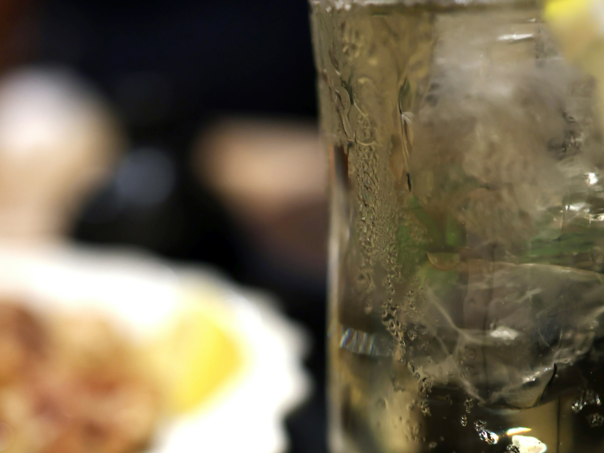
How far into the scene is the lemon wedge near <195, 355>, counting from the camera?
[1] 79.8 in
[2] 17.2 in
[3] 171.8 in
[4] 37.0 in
2
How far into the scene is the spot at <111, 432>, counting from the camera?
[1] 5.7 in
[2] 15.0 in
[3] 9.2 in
2
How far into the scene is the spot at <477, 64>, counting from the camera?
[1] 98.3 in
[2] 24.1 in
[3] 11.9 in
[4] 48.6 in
3
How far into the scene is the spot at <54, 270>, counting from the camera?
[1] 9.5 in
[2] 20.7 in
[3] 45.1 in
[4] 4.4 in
2
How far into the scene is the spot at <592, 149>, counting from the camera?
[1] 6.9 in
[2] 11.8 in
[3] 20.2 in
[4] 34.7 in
2
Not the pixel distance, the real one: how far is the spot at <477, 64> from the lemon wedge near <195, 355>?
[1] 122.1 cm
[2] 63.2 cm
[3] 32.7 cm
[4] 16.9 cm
4
